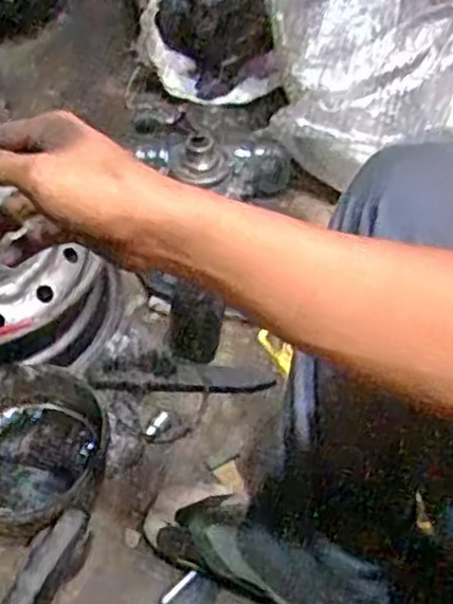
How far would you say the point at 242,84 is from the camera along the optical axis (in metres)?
1.262

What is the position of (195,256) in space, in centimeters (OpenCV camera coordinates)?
(-1.8, -2.5, 43.3)

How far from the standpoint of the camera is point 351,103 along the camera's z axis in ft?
3.456

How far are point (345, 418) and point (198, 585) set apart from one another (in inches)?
11.52

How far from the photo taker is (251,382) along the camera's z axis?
97.9 cm

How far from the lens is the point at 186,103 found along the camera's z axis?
126.0 cm

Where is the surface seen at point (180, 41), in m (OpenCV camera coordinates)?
(-0.075, -0.406, 1.229)

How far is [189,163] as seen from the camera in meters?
0.975

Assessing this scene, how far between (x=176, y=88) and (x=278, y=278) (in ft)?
2.900

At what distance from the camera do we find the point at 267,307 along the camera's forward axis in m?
0.439

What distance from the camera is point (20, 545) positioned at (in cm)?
84.4

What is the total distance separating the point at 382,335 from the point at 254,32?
0.895 meters

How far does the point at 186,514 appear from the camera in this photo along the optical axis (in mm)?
836

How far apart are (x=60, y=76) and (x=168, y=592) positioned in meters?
1.013

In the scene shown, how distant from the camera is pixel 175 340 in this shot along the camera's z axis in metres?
0.982

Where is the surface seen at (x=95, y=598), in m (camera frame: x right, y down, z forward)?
(-0.141, 0.321, 0.796)

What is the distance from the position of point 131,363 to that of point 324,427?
36.3 cm

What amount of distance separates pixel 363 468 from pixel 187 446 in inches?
12.11
